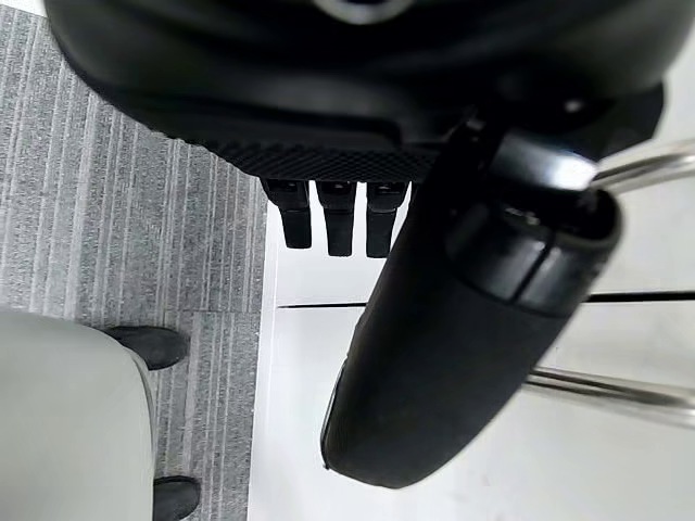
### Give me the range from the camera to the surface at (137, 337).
Approx. 47.4 cm

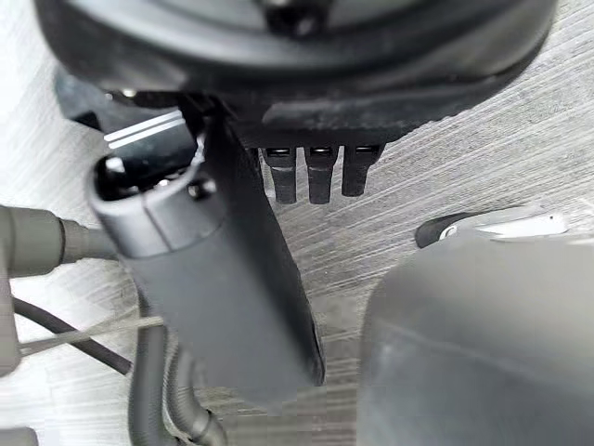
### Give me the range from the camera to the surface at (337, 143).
Approx. 10.4 cm

